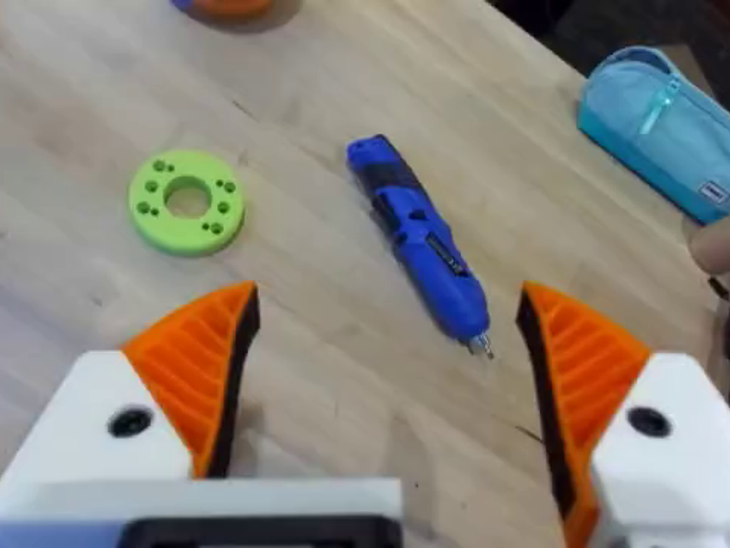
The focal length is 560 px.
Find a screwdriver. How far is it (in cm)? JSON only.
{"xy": [418, 241], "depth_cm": 47.5}
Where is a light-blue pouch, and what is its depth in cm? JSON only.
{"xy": [676, 130], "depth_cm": 60.4}
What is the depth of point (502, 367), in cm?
53.4
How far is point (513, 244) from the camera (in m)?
0.568
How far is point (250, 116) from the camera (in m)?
0.504
